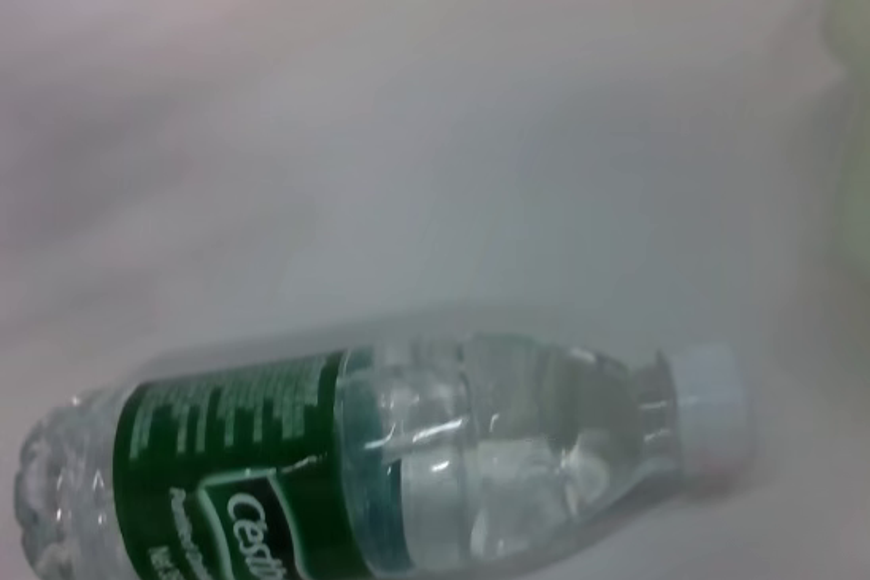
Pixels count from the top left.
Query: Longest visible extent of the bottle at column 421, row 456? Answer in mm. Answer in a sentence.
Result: The estimate for the length of the bottle at column 421, row 456 is 175 mm.
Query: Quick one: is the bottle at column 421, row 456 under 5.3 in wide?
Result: yes
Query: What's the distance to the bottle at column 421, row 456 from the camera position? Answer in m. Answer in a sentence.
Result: The distance from the camera to the bottle at column 421, row 456 is 0.222 m.
